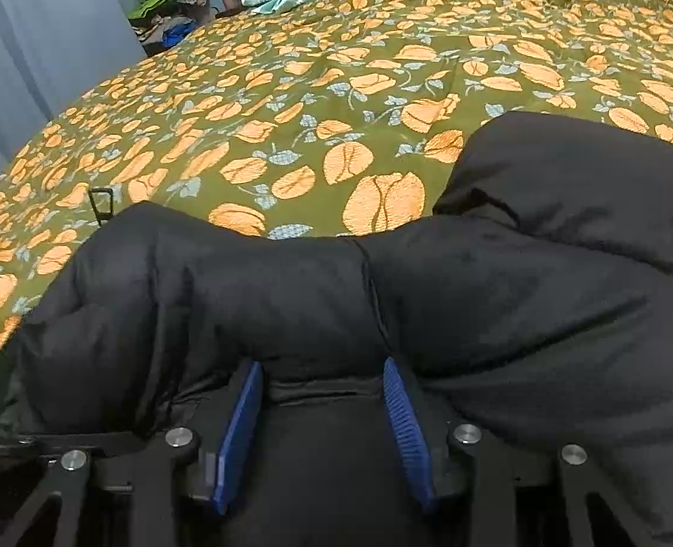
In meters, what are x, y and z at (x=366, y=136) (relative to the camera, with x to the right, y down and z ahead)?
(0.023, -0.100, 0.254)

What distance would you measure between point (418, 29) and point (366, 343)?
49.8 cm

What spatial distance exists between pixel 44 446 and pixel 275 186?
0.200m

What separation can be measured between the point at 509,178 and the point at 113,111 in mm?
743

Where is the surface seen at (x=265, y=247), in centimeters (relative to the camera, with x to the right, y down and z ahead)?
(-3.0, -1.1, 15.2)

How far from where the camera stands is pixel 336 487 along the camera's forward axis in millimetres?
95

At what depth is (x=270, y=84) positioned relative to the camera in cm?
38.6

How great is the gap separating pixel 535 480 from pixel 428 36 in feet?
1.623

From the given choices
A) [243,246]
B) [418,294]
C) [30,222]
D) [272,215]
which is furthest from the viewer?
[30,222]

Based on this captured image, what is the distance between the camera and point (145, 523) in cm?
4.8

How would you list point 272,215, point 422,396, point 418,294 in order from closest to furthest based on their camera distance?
point 422,396, point 418,294, point 272,215

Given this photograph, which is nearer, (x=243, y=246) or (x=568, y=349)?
(x=568, y=349)

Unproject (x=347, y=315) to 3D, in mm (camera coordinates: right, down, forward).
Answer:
(4, 15, 131)

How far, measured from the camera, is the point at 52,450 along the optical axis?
0.090 metres

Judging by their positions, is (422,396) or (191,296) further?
(191,296)

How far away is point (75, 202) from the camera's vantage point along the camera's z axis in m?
0.336

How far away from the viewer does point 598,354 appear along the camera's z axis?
9.8 centimetres

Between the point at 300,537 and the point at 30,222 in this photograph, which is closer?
the point at 300,537

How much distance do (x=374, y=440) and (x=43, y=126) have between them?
1780mm

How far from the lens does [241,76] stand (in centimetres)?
44.6

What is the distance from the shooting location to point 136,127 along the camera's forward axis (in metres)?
0.437

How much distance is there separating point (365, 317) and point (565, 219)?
3.77 inches

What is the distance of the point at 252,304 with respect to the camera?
0.439 feet
